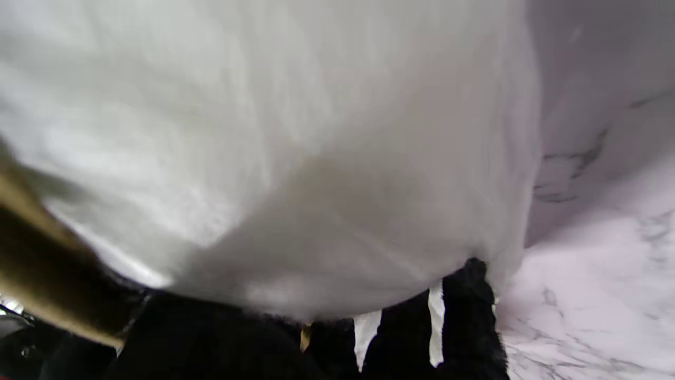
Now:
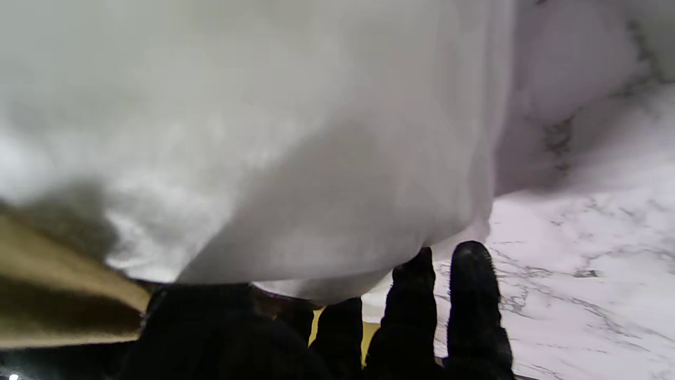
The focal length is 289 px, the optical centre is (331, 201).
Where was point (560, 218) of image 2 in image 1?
[656, 311]
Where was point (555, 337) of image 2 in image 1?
out of view
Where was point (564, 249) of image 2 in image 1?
[661, 345]
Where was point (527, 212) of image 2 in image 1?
[615, 302]
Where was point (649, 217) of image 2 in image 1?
out of view
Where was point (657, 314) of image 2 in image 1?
out of view
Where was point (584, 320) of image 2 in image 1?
out of view
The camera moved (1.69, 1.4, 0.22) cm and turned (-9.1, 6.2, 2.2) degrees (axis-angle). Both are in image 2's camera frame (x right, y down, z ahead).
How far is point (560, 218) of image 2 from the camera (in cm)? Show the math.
In image 1: (656, 311)
Lens distortion: too large to triangulate
Depth by eye ≈ 14.6 cm
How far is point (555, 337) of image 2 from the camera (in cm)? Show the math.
In image 1: out of view, so can't triangulate
Depth by eye ≈ 25.4 cm
